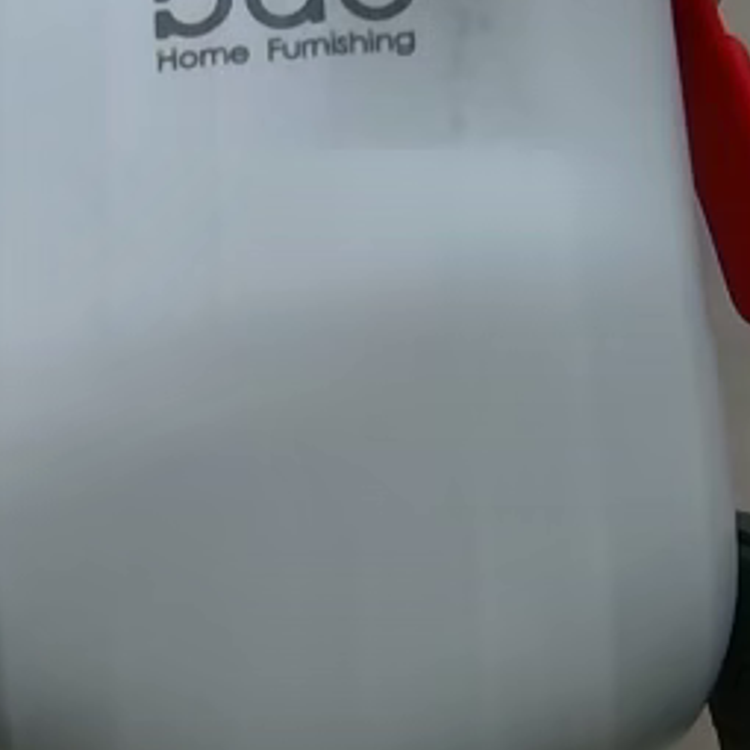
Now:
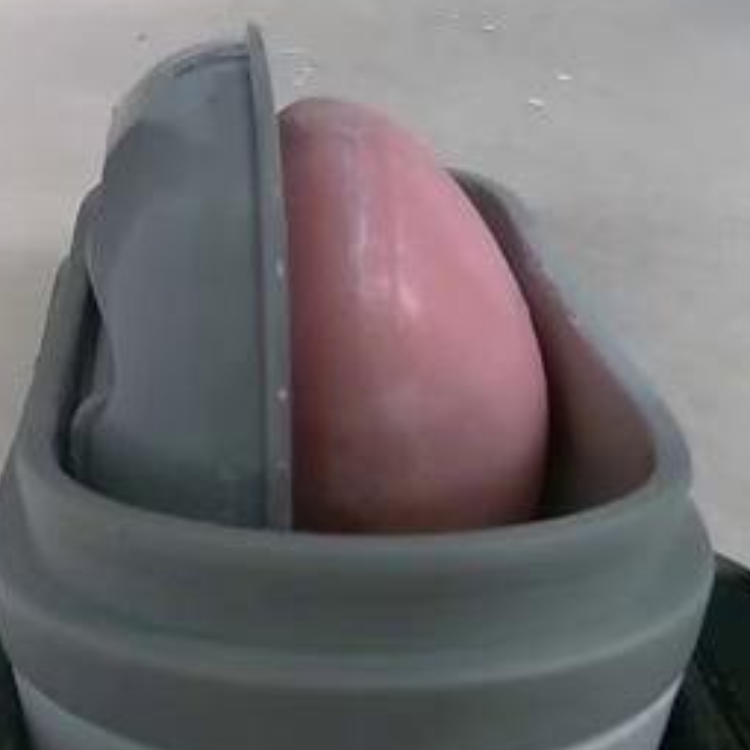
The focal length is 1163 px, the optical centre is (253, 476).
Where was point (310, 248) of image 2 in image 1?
out of view
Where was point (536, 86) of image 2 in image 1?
out of view
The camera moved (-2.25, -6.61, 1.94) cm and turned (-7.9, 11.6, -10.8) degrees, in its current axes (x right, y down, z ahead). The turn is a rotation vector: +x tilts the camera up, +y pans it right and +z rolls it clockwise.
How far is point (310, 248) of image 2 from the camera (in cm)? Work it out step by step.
Match in image 1: out of view, so can't triangulate
Estimated depth ≈ 6.8 cm
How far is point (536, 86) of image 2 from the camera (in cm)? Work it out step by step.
Match in image 1: out of view, so can't triangulate
Estimated depth ≈ 20.6 cm
